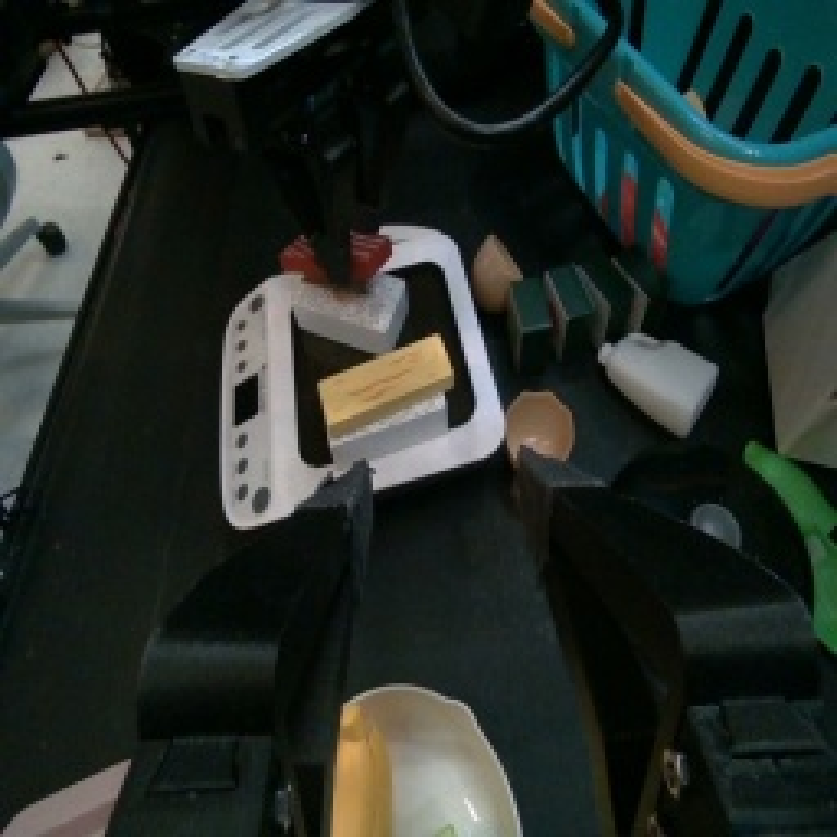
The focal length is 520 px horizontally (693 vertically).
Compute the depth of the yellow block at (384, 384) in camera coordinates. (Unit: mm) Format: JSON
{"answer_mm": 296}
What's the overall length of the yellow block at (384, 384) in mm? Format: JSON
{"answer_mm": 75}
